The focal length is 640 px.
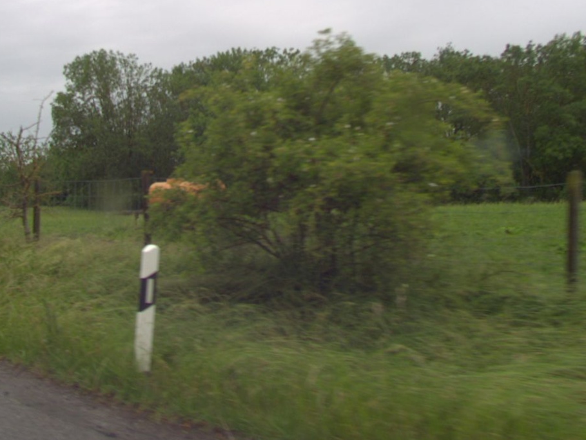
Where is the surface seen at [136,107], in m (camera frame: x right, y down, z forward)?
(-17.40, -12.16, 69.44)

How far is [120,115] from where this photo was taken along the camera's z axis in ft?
218

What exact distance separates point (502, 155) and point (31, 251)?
519cm

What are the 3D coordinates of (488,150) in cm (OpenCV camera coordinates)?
(171, -62, 611)

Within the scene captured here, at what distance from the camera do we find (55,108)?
72.6 m

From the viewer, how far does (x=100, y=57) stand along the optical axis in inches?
2743

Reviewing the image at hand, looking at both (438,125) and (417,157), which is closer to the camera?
(417,157)

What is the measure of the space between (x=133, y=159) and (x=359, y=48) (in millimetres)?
66274

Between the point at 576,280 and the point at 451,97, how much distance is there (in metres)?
1.73

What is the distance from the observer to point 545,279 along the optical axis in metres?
5.68

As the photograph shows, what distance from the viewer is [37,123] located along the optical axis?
8510 millimetres

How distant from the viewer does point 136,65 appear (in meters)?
71.8

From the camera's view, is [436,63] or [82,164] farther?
[436,63]

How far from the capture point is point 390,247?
230 inches

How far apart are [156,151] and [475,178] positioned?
212ft

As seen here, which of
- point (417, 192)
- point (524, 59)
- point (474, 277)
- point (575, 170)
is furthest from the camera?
point (524, 59)

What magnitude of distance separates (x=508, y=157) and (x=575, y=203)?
0.81m

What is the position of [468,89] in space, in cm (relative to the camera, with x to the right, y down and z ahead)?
(149, -111, 587)

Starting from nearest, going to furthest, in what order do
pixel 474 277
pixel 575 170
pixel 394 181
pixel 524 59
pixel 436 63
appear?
pixel 394 181 → pixel 575 170 → pixel 474 277 → pixel 524 59 → pixel 436 63

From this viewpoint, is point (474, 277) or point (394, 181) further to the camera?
point (474, 277)

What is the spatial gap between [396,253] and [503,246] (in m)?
0.96

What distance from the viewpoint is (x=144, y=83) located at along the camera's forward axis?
70.7 m

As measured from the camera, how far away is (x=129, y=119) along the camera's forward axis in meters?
71.2
